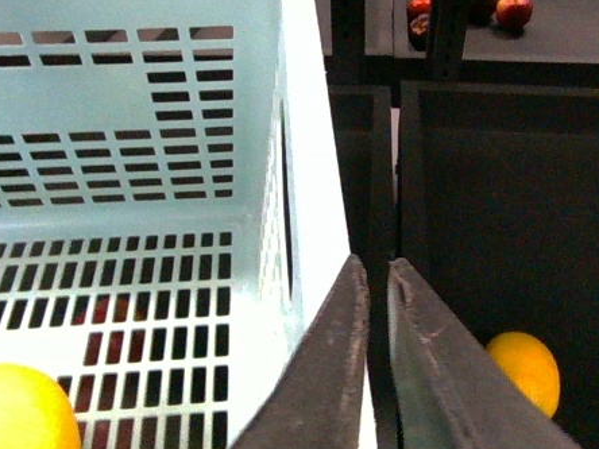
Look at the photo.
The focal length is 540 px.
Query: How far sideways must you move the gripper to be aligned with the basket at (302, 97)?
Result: From here, 2.1cm left.
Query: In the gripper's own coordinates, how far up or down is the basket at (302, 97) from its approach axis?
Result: Shift 2.5cm down.
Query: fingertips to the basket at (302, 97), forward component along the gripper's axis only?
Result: Roughly 13.9cm ahead of the tips.
